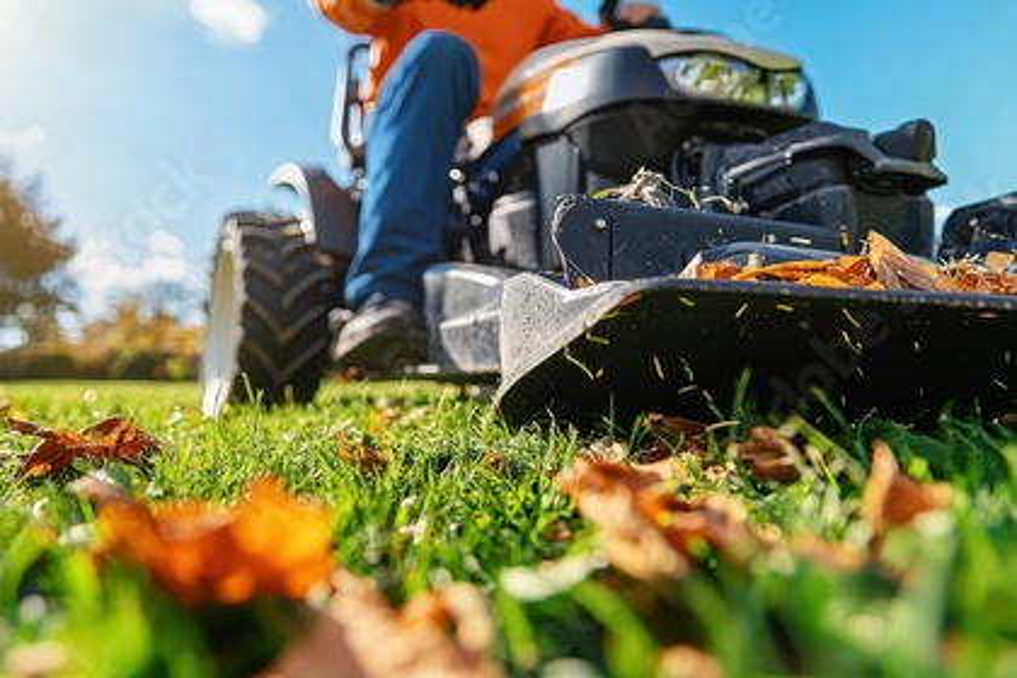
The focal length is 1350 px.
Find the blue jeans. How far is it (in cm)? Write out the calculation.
Location: (412, 165)
Opposite edges: (381, 294), (444, 32)
Size in the image = √((444 - 381)² + (294 - 32)²) = 269 px
Actual size ≈ 50.5 cm
Distance = focal length × actual size / size in the image = 1350 × 50.5 / 269 = 253.4 cm
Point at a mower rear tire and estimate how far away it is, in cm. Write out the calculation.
Location: (267, 313)
Opposite edges: (255, 398), (279, 214)
Size in the image = √((279 - 255)² + (398 - 214)²) = 186 px
Actual size ≈ 40.1 cm
Distance = focal length × actual size / size in the image = 1350 × 40.1 / 186 = 291.0 cm
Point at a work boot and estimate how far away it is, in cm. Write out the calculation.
Location: (381, 337)
Opposite edges: (332, 342), (427, 332)
Size in the image = √((427 - 332)² + (342 - 332)²) = 96 px
Actual size ≈ 17.3 cm
Distance = focal length × actual size / size in the image = 1350 × 17.3 / 96 = 243.3 cm
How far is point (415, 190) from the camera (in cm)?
253.2
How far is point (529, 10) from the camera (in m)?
3.168
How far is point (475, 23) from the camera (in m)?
3.061
